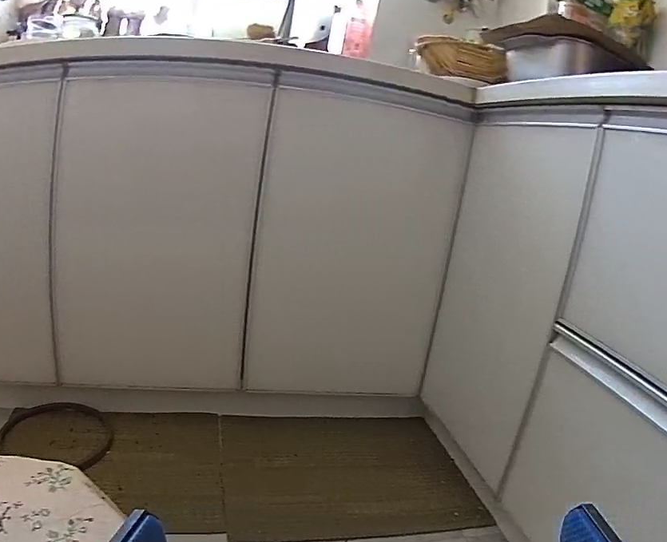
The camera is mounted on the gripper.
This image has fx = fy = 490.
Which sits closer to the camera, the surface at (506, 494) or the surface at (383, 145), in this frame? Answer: The surface at (506, 494) is nearer the lens.
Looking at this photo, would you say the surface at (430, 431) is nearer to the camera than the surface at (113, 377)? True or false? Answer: False
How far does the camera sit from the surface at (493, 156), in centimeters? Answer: About 88.2 cm.
